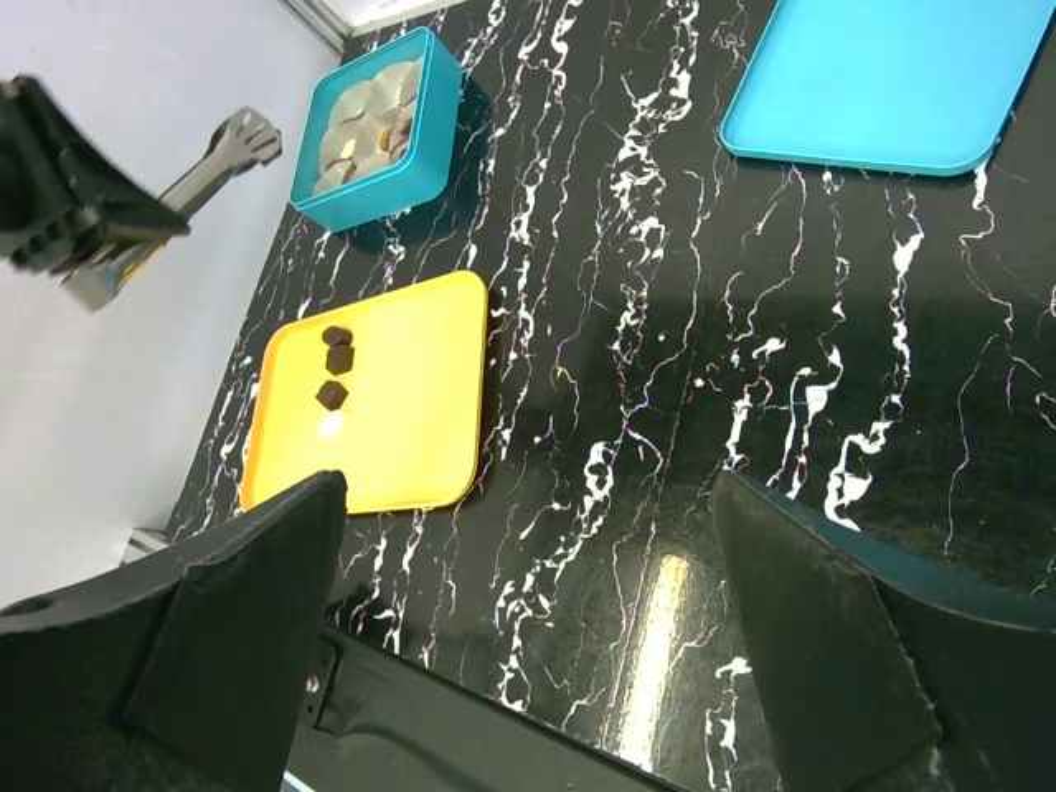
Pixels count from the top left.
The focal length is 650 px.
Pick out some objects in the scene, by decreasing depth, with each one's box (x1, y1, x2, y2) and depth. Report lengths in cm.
- brown chocolate piece: [322, 325, 353, 346], 67.0 cm
- brown chocolate piece: [327, 346, 355, 376], 66.5 cm
- teal plastic container: [290, 28, 462, 231], 65.3 cm
- brown chocolate piece: [317, 381, 348, 411], 65.1 cm
- yellow tray: [239, 272, 487, 513], 59.9 cm
- blue tray: [721, 0, 1056, 177], 44.4 cm

